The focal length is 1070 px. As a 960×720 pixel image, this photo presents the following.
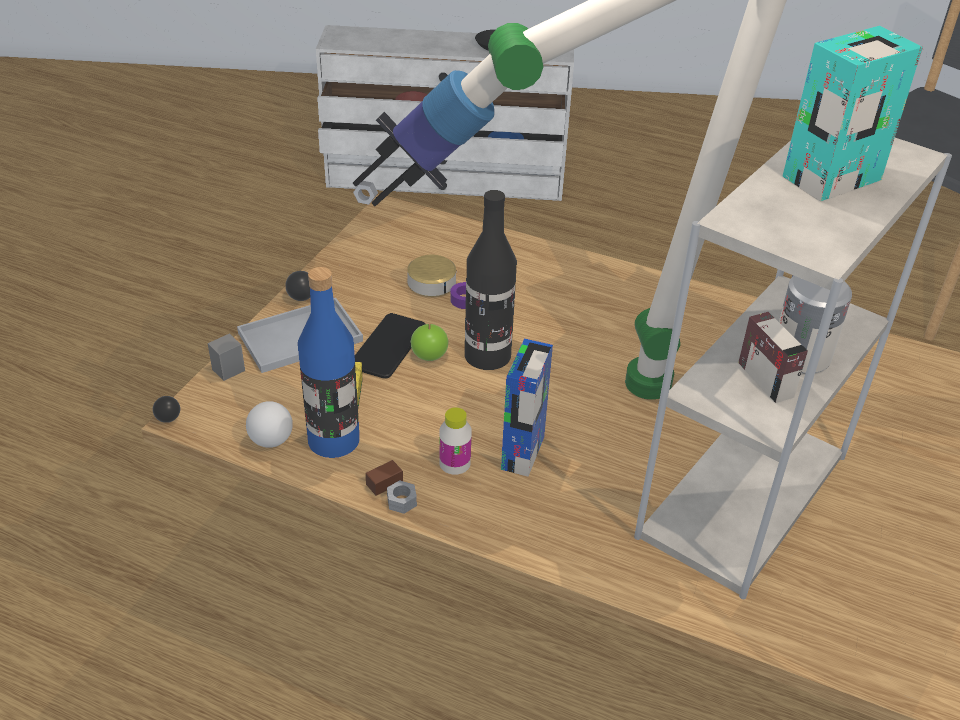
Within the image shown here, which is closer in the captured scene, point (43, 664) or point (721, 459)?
point (721, 459)

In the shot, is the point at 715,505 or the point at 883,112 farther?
the point at 715,505

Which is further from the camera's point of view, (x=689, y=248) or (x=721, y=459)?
(x=721, y=459)

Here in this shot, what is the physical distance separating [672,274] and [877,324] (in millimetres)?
287

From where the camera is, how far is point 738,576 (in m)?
1.395

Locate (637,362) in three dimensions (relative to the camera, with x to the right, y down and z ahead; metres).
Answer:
(0.247, 0.004, 1.685)

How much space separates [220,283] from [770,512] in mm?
2059

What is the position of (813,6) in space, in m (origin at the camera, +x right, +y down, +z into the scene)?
(1.154, -1.223, 3.717)

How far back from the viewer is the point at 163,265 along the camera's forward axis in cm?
305.0

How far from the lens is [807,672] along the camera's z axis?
1.305m

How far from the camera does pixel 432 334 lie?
169.4 cm

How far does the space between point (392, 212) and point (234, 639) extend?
0.891m

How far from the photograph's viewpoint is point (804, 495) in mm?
1507

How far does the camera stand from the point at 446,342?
5.602 feet

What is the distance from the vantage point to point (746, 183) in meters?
1.196

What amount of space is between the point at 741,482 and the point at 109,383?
5.670 ft

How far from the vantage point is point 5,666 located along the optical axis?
6.726 feet
